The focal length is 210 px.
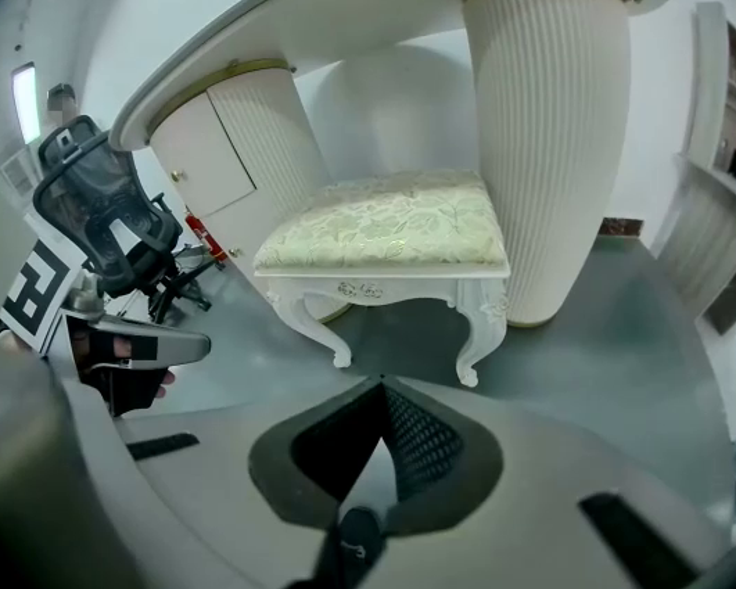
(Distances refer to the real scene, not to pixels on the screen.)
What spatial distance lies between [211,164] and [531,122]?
545 mm

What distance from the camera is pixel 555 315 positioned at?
0.47 m

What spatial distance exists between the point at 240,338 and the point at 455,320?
2.642ft

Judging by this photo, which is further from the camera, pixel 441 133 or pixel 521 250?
pixel 441 133

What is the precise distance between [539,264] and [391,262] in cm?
33.5

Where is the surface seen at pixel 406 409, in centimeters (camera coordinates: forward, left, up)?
(8.8, -1.7, -5.2)

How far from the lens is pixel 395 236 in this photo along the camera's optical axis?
0.20m

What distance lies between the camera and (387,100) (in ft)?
1.66

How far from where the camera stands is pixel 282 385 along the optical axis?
1.986ft

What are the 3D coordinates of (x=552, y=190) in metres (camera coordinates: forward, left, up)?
(0.229, -0.283, 0.155)

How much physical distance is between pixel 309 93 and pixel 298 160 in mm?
437

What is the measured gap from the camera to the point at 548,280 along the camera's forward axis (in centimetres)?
35.0

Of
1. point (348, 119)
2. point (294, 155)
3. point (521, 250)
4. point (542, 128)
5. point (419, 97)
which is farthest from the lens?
point (348, 119)

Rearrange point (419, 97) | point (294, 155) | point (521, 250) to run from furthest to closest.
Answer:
point (419, 97) → point (294, 155) → point (521, 250)

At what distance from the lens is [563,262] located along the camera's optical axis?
311mm

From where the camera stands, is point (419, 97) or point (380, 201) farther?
point (419, 97)

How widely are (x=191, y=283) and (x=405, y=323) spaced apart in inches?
55.43

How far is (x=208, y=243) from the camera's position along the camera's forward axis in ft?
4.10

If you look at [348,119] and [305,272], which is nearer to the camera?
[305,272]

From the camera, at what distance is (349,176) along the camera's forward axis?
757mm

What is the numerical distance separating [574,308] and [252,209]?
2.905 ft

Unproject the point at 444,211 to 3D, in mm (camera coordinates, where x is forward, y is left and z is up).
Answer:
(208, -83, 91)

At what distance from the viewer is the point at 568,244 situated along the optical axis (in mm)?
280
